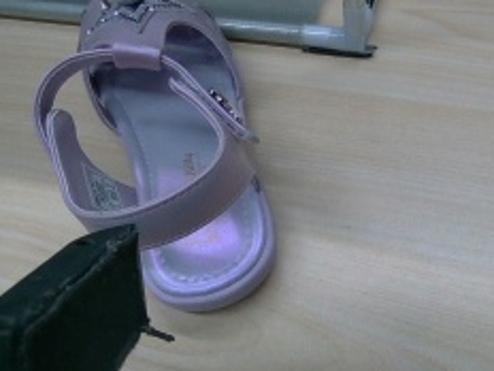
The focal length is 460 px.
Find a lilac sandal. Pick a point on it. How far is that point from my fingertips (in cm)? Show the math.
Where the fingertips would meet: pixel (346, 242), depth: about 11.2 cm
Lilac sandal: pixel (152, 58), depth: about 16.0 cm
Ahead = object depth - fingertip depth = 16.0 - 11.2 = 4.8 cm
Right of the fingertips: about -6.4 cm
Down from the fingertips: about -6.1 cm
Total distance = sqrt(ahead^2 + right^2 + down^2) = sqrt(4.8^2 + (-6.4)^2 + (-6.1)^2) = 10.1 cm
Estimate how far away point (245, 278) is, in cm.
17.0
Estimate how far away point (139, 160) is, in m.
0.202
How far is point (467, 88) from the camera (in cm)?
22.9
